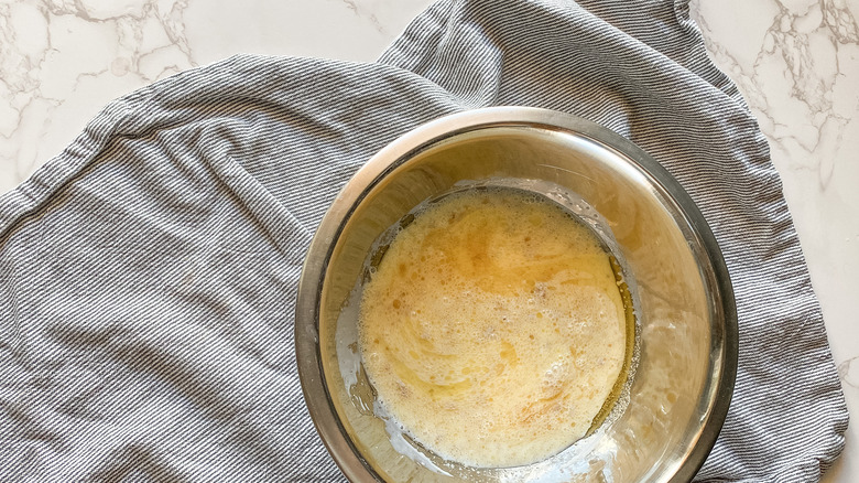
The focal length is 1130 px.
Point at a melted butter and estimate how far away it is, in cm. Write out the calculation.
Position in the image: (493, 329)
Edges: (480, 192), (507, 465)
Span in the image = √((507 − 480)² + (465 − 192)²) = 274 px
Physical span ≈ 13.0 cm
Depth = focal length × physical span ÷ span in the image = 1130 × 13.0 ÷ 274 = 53.6 cm
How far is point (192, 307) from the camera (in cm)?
55.2
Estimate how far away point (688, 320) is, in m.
0.51
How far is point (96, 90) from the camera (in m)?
0.58
